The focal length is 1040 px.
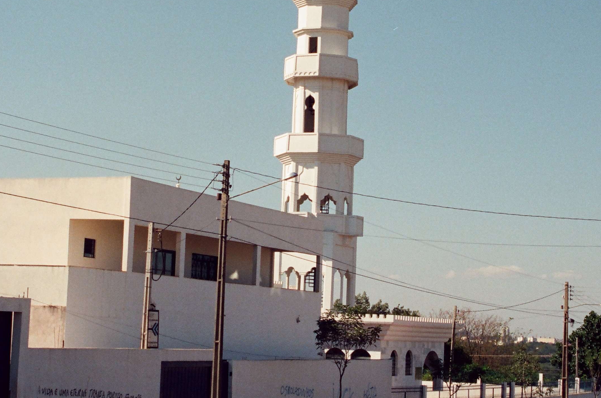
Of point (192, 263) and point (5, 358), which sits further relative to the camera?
point (192, 263)

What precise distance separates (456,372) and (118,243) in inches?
1294

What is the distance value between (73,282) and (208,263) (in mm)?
9515

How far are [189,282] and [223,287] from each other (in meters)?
6.14

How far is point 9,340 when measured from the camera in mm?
23357

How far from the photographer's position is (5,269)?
28694 millimetres

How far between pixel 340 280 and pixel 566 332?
1179 cm

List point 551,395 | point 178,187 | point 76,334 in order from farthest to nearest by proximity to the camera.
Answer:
1. point 551,395
2. point 178,187
3. point 76,334

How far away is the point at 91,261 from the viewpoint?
32400 millimetres

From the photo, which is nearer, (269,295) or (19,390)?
(19,390)

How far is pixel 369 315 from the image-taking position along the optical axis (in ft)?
171

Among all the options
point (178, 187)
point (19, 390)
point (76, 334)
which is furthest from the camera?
point (178, 187)

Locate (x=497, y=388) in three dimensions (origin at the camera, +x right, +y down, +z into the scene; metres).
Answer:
(8.55, 8.22, 45.45)

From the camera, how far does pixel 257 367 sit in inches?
1225

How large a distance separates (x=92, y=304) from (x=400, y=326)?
25.9 meters

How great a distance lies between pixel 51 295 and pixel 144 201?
15.7 ft

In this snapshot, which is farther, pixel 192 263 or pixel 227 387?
pixel 192 263

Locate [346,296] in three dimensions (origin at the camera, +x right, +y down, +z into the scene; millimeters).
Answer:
(2286, 4880, 52158)

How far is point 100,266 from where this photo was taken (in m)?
32.8

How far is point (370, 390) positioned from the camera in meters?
36.2

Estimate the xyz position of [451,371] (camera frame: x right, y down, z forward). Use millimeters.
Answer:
(8402, 9634, 58444)

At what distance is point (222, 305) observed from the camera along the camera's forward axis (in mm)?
26668

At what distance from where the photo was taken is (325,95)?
5121cm
